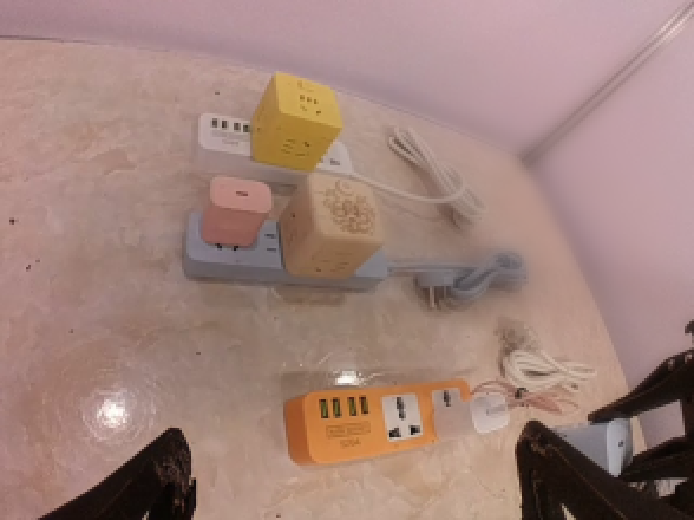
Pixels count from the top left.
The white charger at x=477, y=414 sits twenty-five centimetres from the camera.
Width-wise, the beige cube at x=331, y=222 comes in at eight centimetres.
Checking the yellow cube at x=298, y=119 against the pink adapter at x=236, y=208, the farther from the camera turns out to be the yellow cube.
